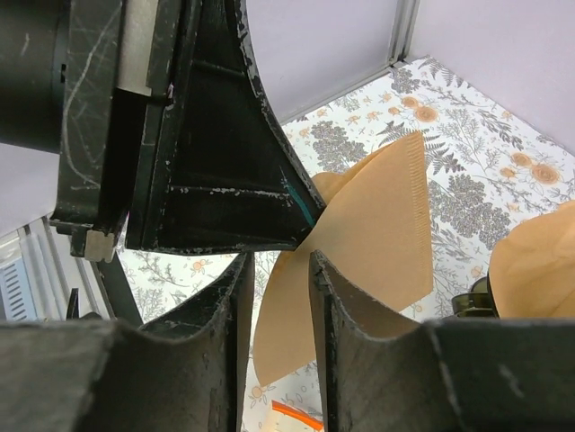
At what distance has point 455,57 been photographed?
0.675 meters

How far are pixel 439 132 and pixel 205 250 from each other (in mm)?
595

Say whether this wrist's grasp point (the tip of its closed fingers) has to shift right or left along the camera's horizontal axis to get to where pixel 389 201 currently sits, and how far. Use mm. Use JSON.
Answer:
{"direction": "right", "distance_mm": 48}

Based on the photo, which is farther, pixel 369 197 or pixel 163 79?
pixel 369 197

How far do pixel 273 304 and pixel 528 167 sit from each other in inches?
22.64

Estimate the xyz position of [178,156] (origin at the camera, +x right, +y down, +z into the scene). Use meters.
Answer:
(-0.036, -0.020, 0.117)

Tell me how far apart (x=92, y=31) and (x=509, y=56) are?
69.3cm

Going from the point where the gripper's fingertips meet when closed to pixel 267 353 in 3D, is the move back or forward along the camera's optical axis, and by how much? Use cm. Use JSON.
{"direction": "forward", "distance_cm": 2.9}

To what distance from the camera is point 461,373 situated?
0.031 m

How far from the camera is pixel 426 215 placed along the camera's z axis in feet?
0.534

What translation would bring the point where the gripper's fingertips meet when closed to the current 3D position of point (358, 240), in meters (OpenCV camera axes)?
(0.035, -0.007, 0.010)

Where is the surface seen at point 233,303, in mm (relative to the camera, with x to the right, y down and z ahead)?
(-14, 23, 92)

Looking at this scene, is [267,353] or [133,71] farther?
[267,353]

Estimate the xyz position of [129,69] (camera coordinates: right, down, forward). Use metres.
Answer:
(-0.039, -0.036, 0.086)

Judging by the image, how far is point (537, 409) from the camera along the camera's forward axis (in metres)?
0.029

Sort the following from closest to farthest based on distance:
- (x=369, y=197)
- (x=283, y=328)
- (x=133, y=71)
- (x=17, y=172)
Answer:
(x=133, y=71), (x=369, y=197), (x=283, y=328), (x=17, y=172)

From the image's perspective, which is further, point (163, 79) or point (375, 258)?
point (375, 258)

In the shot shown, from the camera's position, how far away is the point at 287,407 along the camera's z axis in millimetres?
295

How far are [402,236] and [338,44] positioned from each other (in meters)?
0.615

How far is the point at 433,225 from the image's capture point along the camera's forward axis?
1.722 ft

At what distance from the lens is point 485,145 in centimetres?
59.4

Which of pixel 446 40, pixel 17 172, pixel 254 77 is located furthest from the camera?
pixel 446 40

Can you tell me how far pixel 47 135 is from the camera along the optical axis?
100 millimetres

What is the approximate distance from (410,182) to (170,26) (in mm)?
111

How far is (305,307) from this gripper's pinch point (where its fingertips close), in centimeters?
3.7

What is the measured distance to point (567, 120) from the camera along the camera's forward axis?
0.556 metres

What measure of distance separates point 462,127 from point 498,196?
15.1 centimetres
